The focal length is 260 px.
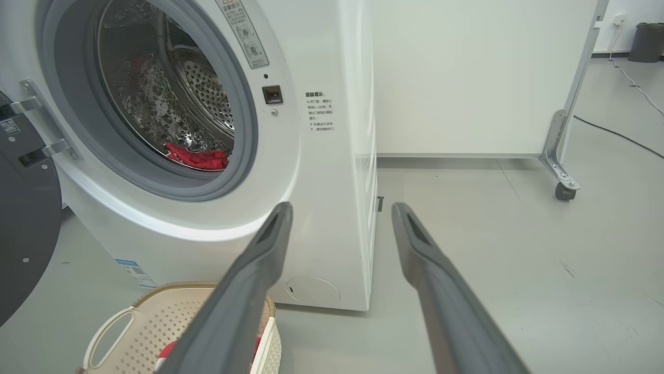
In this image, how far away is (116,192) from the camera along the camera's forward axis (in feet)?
1.462

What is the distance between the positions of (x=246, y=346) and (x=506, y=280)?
64.1 cm

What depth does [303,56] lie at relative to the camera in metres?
0.251

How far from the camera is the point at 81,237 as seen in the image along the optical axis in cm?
88.7

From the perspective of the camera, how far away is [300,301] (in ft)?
1.741

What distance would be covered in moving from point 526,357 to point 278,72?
57.9 centimetres

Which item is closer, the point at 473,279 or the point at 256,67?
the point at 256,67

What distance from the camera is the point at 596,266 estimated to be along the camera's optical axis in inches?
20.97

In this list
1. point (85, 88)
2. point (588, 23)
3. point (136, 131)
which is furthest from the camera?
point (588, 23)

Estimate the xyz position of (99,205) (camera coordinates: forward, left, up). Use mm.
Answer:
(446, 420, 0)

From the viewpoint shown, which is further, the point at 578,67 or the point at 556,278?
the point at 578,67

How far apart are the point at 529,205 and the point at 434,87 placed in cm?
45.1

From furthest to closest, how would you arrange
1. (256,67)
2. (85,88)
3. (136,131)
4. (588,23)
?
(588,23), (136,131), (85,88), (256,67)

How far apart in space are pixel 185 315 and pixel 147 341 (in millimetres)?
73

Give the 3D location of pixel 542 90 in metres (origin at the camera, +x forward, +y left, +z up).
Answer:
(0.714, -0.618, 0.337)

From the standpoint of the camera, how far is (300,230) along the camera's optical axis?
399mm

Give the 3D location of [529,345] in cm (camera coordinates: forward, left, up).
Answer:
(43.1, -35.1, -24.9)

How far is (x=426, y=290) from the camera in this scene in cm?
7.5

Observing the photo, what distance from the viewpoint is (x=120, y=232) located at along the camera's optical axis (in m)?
0.485

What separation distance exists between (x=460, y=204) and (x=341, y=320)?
0.515 m

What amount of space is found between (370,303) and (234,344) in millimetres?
534

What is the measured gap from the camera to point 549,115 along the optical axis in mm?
747

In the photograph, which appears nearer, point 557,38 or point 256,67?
point 256,67
